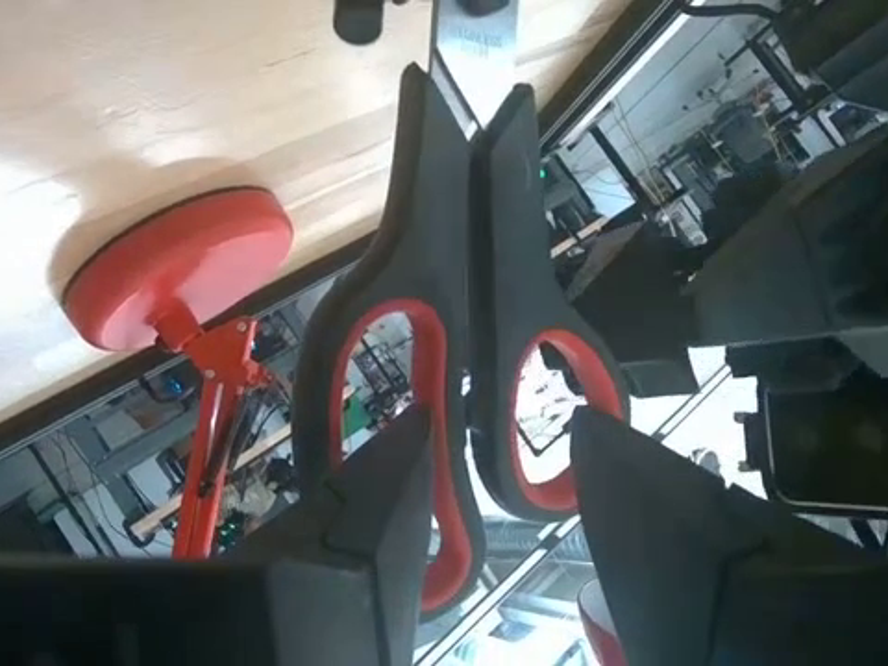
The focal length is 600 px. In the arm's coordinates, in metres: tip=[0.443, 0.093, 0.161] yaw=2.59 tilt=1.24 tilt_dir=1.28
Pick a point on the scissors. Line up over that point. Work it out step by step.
Scissors: pixel (446, 317)
Going straight down, the gripper lands at: (492, 433)
Offset right in the image: about 0.006 m (measured parallel to the ground, though from here the point appears left of the landing spot)
Offset up in the image: about -0.001 m
Image right, in the arm's axes = (cos(yaw), sin(yaw)) = (cos(2.59), sin(2.59)) = (-0.852, 0.524)
Image up, in the arm's axes = (-sin(yaw), cos(yaw)) = (-0.524, -0.852)
Move = offset right * image right + offset up * image up = 0.006 * (-0.852, 0.524) + (-0.001) * (-0.524, -0.852) = (-0.005, 0.004) m
Target = tip + move = (0.443, 0.093) + (-0.005, 0.004) = (0.438, 0.097) m
Length of the move = sqrt((-0.005)^2 + 0.004^2) = 0.006 m
Lined up before the move (within 0.02 m)? 0.006 < 0.02, so yes
